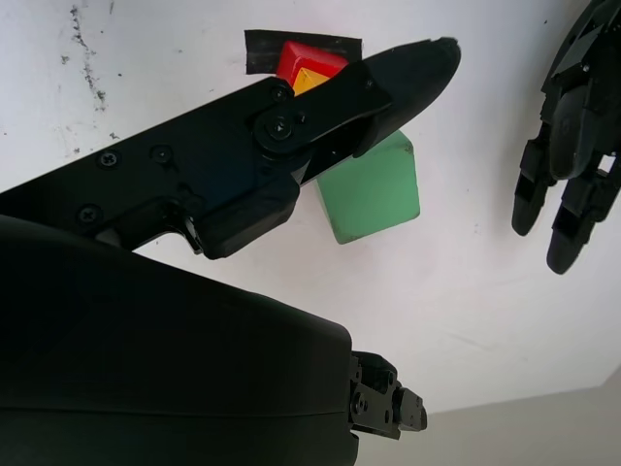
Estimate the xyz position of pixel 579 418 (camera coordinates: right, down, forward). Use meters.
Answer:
(0.495, 0.350, 0.716)

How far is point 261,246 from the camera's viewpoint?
0.38 m

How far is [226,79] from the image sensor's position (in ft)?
0.91

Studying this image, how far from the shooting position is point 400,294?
1.521ft

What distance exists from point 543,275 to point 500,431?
362 millimetres

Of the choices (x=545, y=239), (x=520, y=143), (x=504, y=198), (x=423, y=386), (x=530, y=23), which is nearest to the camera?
(x=530, y=23)

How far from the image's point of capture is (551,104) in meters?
0.28

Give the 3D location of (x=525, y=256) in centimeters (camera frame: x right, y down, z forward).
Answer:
(25.6, 2.8, 46.9)

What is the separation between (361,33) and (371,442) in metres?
0.63

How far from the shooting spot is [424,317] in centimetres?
50.3

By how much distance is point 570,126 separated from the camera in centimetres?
22.2

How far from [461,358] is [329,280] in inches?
11.75

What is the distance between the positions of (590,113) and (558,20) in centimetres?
13.6

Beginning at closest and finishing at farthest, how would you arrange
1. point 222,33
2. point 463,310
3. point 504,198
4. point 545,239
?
point 222,33
point 504,198
point 545,239
point 463,310

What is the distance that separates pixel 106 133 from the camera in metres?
0.28

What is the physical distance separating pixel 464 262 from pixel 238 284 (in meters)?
0.26

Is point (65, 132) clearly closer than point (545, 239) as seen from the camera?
Yes

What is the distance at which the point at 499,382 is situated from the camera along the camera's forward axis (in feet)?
2.16

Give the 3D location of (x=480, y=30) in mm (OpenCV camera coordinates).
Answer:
(126, -159, 295)

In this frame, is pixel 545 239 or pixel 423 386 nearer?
pixel 545 239

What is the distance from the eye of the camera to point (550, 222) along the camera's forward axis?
44.2 centimetres

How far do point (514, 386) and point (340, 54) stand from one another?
664 millimetres

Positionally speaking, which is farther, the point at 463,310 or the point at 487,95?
the point at 463,310
